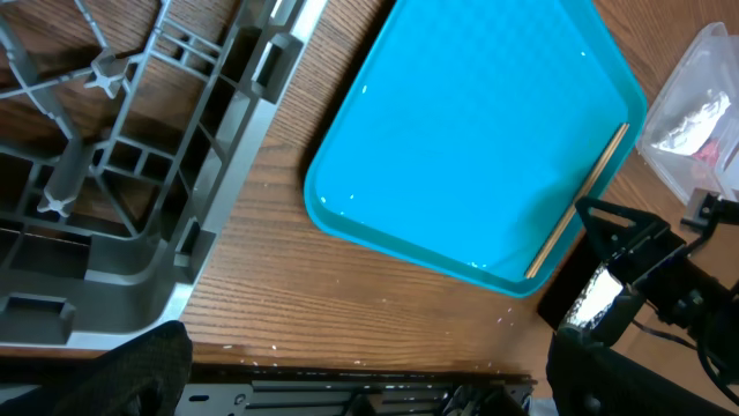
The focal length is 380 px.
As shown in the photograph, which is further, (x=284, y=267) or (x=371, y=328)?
(x=371, y=328)

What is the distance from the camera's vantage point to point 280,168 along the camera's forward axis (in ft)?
0.942

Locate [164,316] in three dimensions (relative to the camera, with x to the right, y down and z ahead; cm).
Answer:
(-9.9, 5.1, 17.8)

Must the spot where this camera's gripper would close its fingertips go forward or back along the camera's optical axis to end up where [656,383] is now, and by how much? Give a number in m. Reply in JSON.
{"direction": "back", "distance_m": 0.031}

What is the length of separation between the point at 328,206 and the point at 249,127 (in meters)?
0.160

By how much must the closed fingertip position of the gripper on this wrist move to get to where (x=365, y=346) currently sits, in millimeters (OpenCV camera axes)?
(-5, 120, 326)

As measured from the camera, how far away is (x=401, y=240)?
376 millimetres

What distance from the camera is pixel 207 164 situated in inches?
7.60

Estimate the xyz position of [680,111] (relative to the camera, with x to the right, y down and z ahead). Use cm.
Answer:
(44.4, -14.0, 53.1)

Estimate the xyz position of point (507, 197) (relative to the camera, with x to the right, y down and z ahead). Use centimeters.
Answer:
(15.8, -1.4, 43.4)

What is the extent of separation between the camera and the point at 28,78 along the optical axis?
176 millimetres

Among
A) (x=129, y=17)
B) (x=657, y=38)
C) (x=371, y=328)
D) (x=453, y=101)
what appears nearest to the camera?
(x=129, y=17)

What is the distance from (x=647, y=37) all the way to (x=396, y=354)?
19.22 inches

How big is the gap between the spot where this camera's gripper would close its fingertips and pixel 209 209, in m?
0.109

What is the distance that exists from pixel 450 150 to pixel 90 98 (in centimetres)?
28.1

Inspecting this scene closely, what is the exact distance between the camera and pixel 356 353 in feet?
1.372

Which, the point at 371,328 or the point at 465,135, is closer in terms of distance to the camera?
the point at 465,135

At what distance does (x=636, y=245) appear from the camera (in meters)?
0.382

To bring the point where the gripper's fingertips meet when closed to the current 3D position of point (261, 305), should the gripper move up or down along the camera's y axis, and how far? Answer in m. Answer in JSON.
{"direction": "down", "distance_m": 0.051}

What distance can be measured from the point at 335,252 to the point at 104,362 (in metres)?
0.278

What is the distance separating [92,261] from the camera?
0.657ft

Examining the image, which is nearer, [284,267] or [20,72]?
[20,72]

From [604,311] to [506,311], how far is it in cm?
31.7

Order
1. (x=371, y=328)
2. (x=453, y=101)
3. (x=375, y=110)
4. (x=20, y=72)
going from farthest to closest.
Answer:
(x=371, y=328), (x=453, y=101), (x=375, y=110), (x=20, y=72)

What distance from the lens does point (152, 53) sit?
203 mm

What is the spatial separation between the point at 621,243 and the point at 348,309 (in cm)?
29.2

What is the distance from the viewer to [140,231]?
23.7cm
